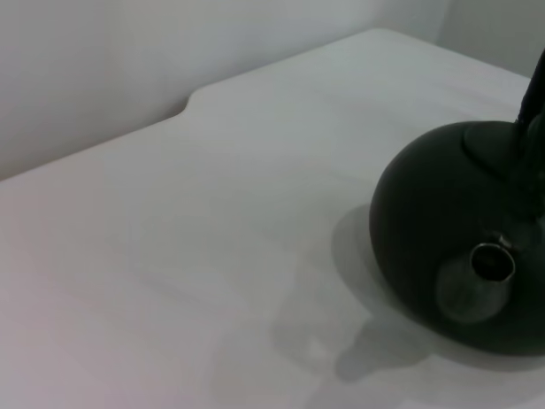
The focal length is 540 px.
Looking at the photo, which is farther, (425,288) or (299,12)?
(299,12)

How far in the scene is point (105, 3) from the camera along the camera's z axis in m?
0.362

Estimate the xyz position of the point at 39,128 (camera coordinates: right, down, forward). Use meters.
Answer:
(-0.158, -0.051, 0.367)

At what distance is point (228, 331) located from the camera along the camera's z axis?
0.257 meters

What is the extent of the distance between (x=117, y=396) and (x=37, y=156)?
0.216m

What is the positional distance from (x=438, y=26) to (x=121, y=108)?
0.622 metres

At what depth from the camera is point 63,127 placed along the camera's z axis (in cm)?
38.2

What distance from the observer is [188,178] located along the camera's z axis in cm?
36.1

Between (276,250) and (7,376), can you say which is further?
(276,250)

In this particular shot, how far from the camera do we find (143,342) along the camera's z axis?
244 mm

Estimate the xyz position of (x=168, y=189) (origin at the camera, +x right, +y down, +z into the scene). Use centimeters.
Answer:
(-6.7, -0.9, 34.6)

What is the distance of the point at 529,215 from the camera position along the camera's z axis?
0.730 ft

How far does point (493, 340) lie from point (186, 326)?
0.456 ft

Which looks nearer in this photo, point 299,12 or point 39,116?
point 39,116

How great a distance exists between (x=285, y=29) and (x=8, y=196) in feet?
1.092

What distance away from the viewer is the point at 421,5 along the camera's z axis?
2.594 ft

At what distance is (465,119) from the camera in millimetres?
521
